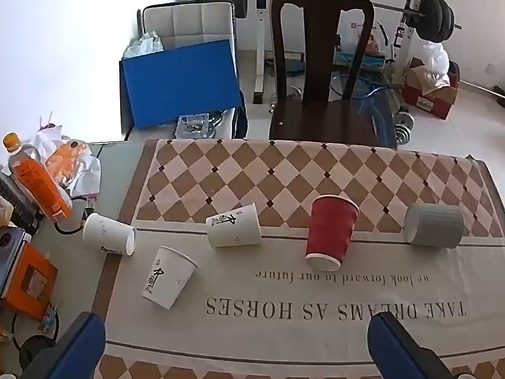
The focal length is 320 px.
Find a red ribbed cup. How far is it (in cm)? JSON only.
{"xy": [330, 240], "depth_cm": 51.1}
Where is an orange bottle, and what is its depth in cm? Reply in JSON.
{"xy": [39, 178], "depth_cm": 53.0}
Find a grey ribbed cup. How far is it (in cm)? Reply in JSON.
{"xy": [434, 224], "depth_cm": 50.3}
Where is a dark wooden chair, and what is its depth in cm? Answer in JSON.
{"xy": [318, 68], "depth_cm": 122.0}
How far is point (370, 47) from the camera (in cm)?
171.9
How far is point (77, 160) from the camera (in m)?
0.700
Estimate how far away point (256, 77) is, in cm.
207.7
